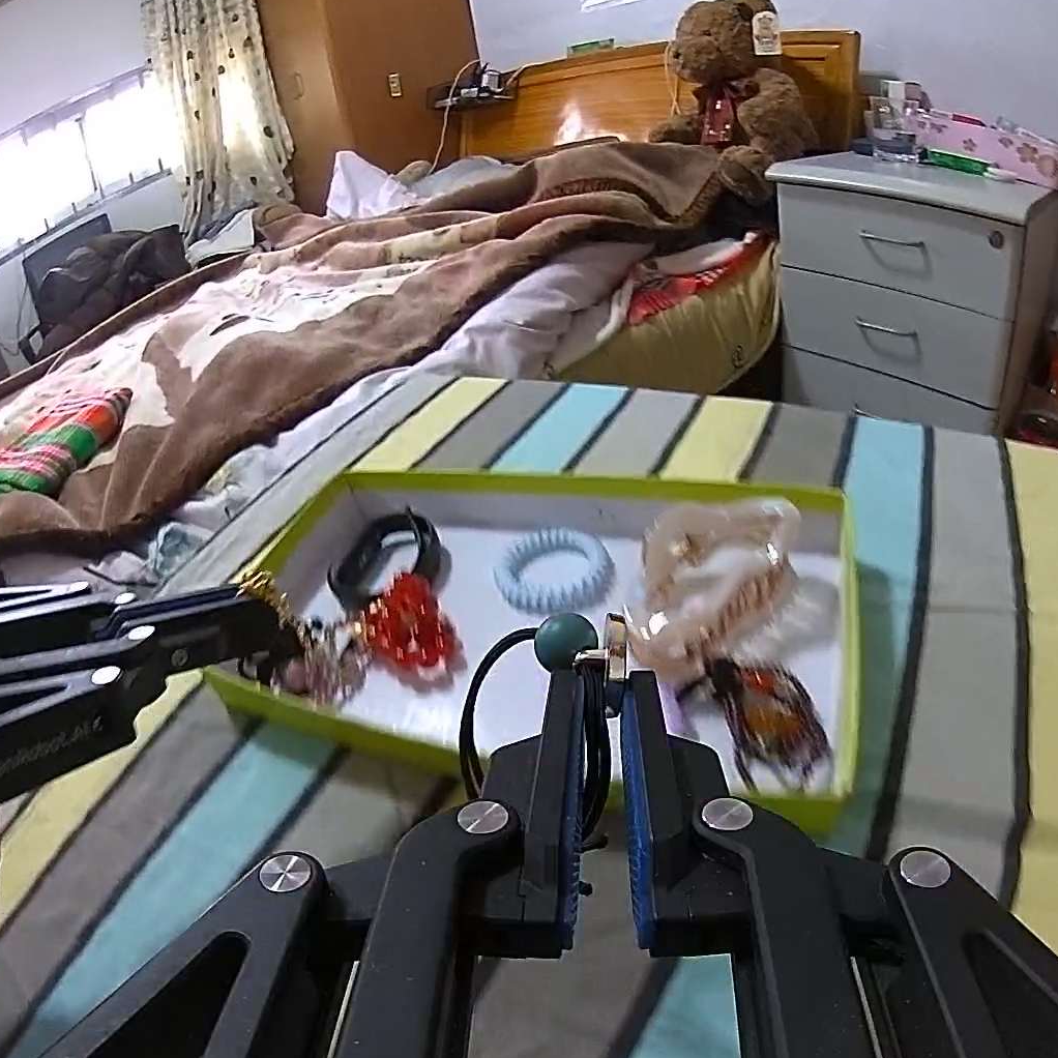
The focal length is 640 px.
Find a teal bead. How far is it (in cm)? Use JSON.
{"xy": [562, 643], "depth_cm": 12.7}
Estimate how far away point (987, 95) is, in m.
0.825
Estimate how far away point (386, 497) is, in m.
0.353
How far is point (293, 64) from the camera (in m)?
1.710
